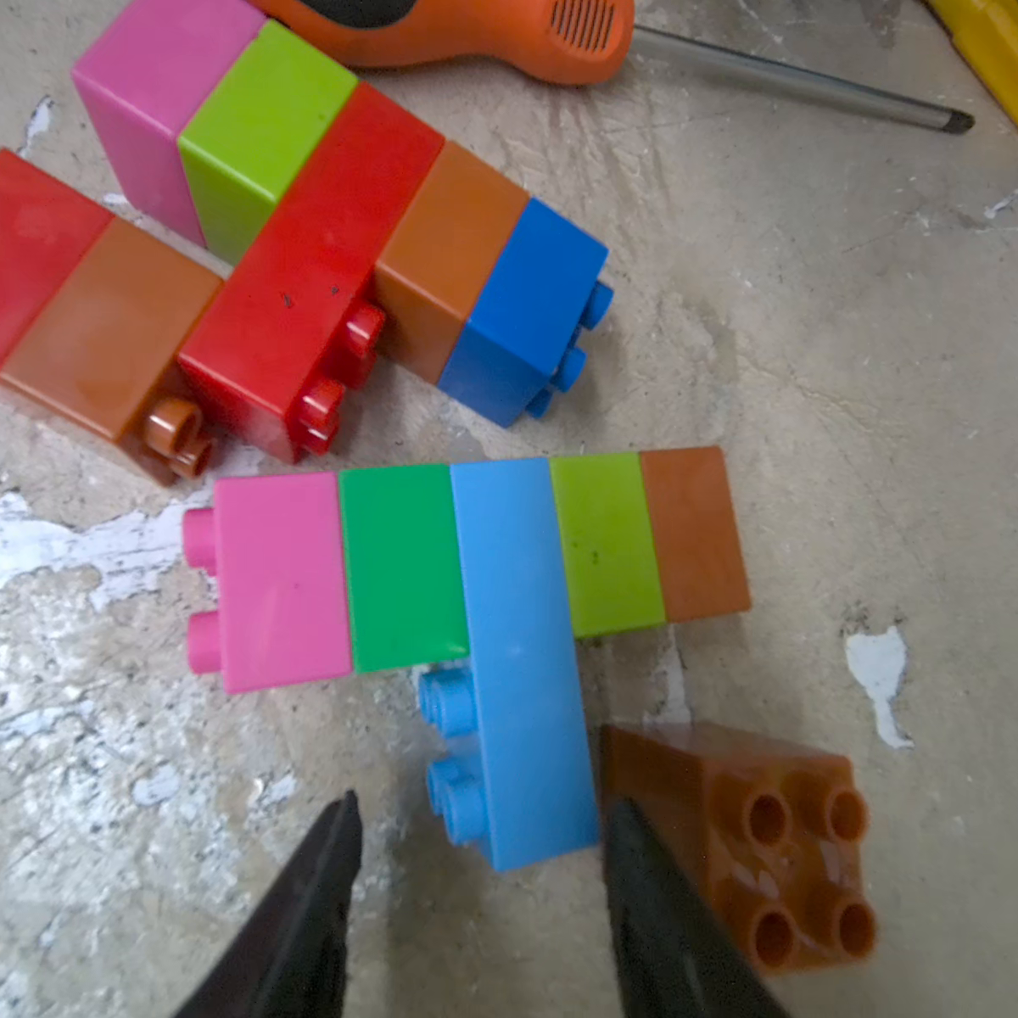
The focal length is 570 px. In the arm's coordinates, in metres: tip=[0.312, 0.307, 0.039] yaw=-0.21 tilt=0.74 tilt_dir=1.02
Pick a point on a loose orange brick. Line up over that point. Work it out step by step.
Loose orange brick: at (751, 838)
Where the gripper would land: (481, 832)
Error right in the picture ≈ 0.042 m
Error up in the picture ≈ 0.000 m
Picture right, in the arm's axes = (cos(yaw), sin(yaw)) = (cos(-0.21), sin(-0.21)) = (0.978, -0.208)
Picture up, in the arm's axes = (-sin(yaw), cos(yaw)) = (0.208, 0.978)
Move = error right × picture right + error up × picture up = 0.042 × (0.978, -0.208) + 0.000 × (0.208, 0.978) = (0.041, -0.009) m
Target = tip + move = (0.312, 0.307) + (0.041, -0.009) = (0.353, 0.298) m
Length of the move = √(0.041² + (-0.009)²) = 0.042 m
Already lined up (within 0.02 m)? 0.042 ≥ 0.02, so no
